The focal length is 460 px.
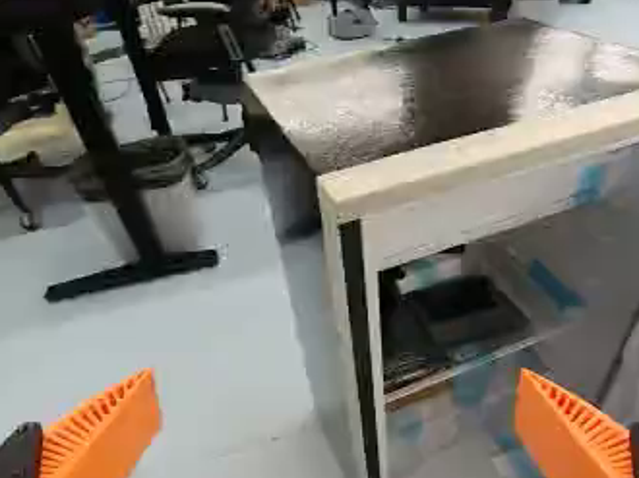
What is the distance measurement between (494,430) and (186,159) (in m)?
1.179

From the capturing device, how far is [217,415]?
1.130 metres

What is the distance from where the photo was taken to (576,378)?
0.774 meters

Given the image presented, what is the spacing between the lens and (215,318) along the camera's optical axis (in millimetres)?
1417

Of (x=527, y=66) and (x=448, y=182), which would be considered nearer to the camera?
(x=448, y=182)

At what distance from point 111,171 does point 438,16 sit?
3864 mm

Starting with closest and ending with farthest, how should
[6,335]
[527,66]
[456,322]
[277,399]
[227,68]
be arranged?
1. [527,66]
2. [456,322]
3. [277,399]
4. [6,335]
5. [227,68]

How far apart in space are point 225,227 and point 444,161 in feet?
4.912

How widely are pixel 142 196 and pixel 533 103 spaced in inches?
48.65

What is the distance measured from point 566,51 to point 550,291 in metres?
0.407

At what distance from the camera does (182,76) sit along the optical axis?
1.901 m

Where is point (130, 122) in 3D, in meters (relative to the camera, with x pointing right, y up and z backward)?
(-1.128, 0.686, -2.896)

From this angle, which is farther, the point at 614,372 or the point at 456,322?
the point at 456,322

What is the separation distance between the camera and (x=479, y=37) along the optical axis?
26.17 inches

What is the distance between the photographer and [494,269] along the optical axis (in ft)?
2.915

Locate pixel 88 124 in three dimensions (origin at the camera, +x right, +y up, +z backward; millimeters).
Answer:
(-573, 279, -1202)

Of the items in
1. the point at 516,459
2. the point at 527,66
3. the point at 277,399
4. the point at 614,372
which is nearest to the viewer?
the point at 527,66

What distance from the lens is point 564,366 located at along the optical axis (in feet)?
2.630

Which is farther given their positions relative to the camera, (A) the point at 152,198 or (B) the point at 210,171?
(B) the point at 210,171

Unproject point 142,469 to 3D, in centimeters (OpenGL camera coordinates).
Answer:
(-40.8, -53.4, -104.0)

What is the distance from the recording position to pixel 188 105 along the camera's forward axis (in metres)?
3.009

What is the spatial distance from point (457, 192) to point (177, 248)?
1369 millimetres

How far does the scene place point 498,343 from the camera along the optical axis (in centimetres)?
74.2
